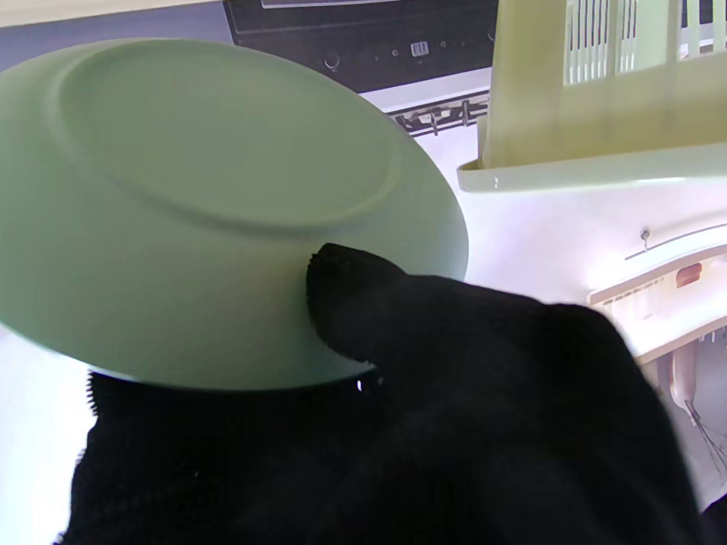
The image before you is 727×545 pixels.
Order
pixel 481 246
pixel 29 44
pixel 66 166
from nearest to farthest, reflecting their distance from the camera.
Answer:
1. pixel 66 166
2. pixel 29 44
3. pixel 481 246

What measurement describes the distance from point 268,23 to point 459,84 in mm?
309

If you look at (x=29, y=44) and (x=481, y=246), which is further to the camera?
(x=481, y=246)

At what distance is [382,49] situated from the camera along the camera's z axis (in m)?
0.54

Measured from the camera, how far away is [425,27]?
571 millimetres

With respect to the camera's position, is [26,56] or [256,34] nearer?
[26,56]

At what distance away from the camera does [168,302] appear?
93mm

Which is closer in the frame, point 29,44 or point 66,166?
point 66,166

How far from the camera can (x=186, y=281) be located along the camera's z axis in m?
0.10

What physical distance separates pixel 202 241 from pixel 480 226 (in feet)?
2.07

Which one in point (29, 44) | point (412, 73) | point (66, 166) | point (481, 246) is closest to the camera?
point (66, 166)

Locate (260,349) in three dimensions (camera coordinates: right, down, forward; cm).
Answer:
(-2.5, 1.9, 9.8)

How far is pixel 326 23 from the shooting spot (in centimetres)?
48.1

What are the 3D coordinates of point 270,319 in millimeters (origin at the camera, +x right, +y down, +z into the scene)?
(-23, 12, 102)

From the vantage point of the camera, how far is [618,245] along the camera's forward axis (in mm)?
861

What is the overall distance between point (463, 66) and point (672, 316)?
0.80 m

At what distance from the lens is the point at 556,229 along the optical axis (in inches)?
30.35

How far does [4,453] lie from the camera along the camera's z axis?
36.9 cm

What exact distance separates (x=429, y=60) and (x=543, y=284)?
439 mm

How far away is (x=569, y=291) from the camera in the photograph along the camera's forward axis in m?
0.82

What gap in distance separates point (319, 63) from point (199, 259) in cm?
46.7

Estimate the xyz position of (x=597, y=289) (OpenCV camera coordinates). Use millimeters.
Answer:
(455, 33, 860)

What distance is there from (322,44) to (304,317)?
1.572 feet
